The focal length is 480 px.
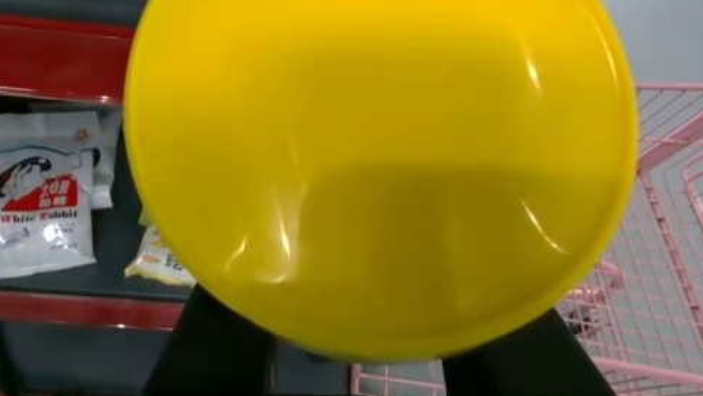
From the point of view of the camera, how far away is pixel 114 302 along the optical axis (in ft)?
1.869

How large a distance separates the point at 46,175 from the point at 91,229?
9.1cm

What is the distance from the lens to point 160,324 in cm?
59.4

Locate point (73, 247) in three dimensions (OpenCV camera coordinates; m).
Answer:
(-0.344, 0.061, 0.569)

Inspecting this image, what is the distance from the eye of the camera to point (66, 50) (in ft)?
0.717

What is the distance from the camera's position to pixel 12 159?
1.905 ft

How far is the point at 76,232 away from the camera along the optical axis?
0.573m

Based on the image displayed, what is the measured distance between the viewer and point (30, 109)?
0.636 metres

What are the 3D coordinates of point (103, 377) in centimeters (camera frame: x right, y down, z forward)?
(-47.8, 34.7, 89.1)

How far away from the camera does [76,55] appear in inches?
8.66

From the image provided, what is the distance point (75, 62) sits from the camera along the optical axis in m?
0.221

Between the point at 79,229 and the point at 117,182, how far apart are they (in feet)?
0.299

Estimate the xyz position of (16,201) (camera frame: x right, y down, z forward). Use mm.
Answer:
(-417, 5, 563)

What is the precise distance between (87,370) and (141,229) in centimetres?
46.2

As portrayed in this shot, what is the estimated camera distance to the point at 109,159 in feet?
2.104
